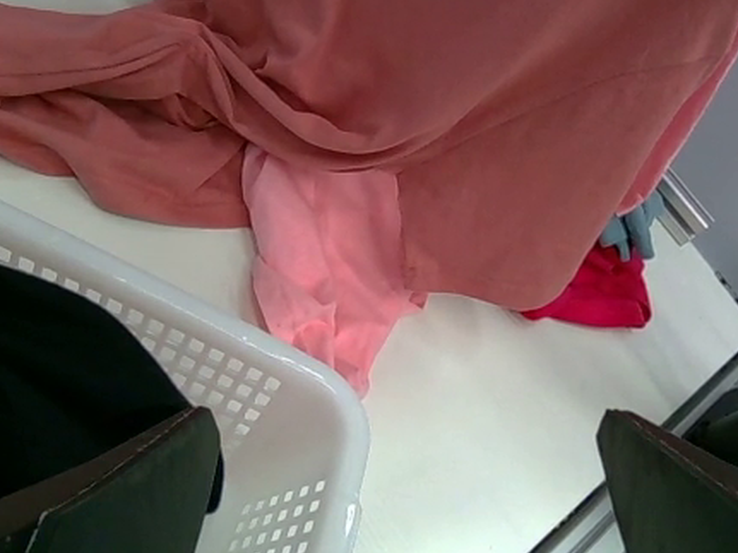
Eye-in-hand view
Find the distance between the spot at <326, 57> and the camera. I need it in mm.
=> 459 mm
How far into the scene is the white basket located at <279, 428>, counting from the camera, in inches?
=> 13.6 in
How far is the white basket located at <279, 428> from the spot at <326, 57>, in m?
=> 0.252 m
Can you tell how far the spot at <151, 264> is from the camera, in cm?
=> 44.7 cm
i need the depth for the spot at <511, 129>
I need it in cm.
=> 40.8 cm
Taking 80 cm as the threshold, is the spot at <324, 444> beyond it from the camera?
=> No
